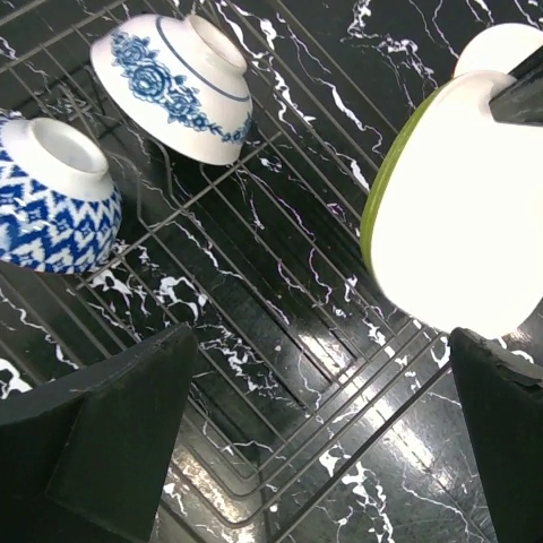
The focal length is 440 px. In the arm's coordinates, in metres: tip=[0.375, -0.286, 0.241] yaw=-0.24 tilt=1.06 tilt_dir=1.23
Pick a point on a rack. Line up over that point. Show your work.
Rack: pixel (284, 328)
Spot straight below the gripper: (275, 346)
Offset right in the image ≈ 0.007 m
Offset up in the image ≈ 0.015 m
Image right, in the arm's axes = (cos(yaw), sin(yaw)) = (cos(-0.24), sin(-0.24)) = (0.971, -0.238)
Image up, in the arm's axes = (-sin(yaw), cos(yaw)) = (0.238, 0.971)
Move = offset right · image right + offset up · image up = 0.007 · (0.971, -0.238) + 0.015 · (0.238, 0.971) = (0.010, 0.013) m
Target = tip + move = (0.375, -0.286) + (0.010, 0.013) = (0.385, -0.273) m
Length of the move = √(0.010² + 0.013²) = 0.016 m
Already lined up (within 0.02 m)? 0.016 < 0.02, so yes
